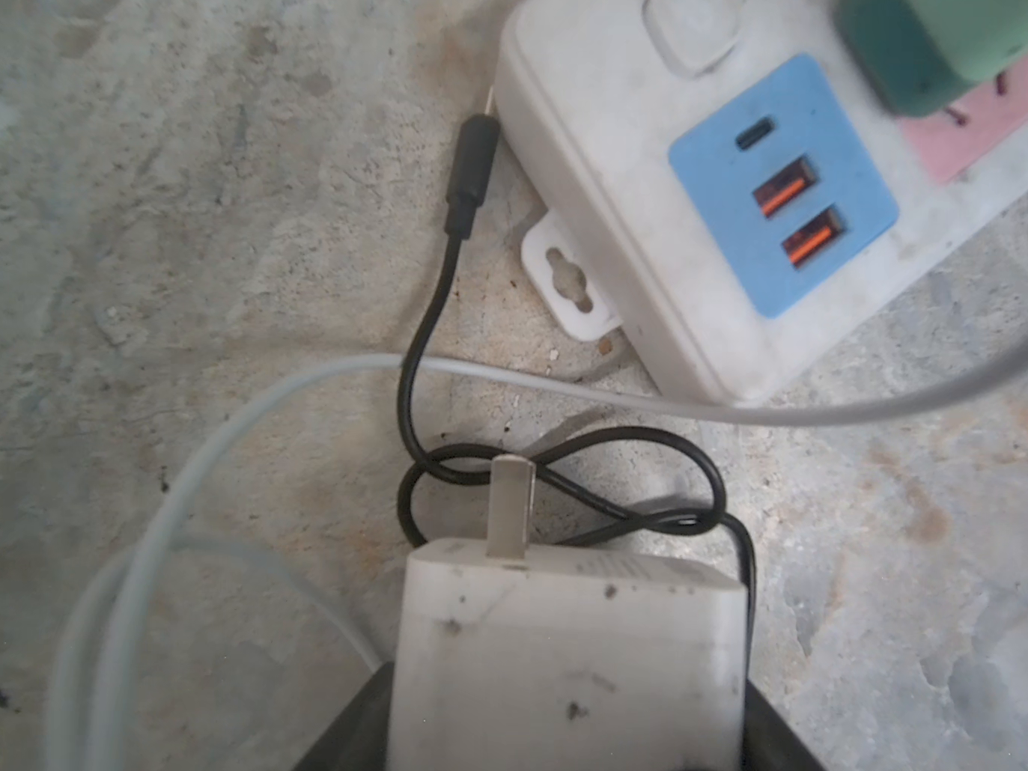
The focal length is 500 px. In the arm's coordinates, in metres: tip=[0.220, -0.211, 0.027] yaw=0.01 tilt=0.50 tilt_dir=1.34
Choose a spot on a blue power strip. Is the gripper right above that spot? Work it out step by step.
Blue power strip: at (780, 128)
Spot straight below the gripper: (549, 688)
Offset right in the image ≈ 0.041 m
Offset up in the image ≈ 0.096 m
Image right, in the arm's axes = (cos(yaw), sin(yaw)) = (cos(0.01), sin(0.01)) = (1.000, 0.010)
Image up, in the arm's axes = (-sin(yaw), cos(yaw)) = (-0.010, 1.000)
Move = offset right × image right + offset up × image up = 0.041 × (1.000, 0.010) + 0.096 × (-0.010, 1.000) = (0.040, 0.096) m
New position = tip + move = (0.220, -0.211) + (0.040, 0.096) = (0.260, -0.115) m
Distance to move = √(0.040² + 0.096²) = 0.104 m
Lined up (within 0.02 m)? 0.104 ≥ 0.02, so no
